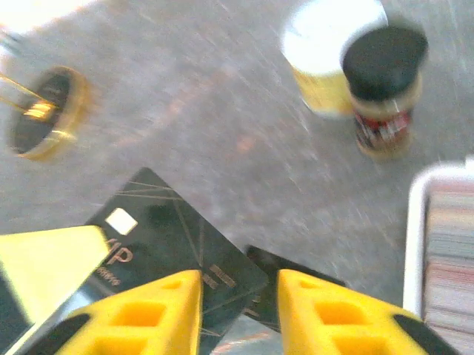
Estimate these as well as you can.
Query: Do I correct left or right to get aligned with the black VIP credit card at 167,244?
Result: left
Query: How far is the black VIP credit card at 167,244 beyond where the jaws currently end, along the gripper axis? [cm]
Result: 4.2
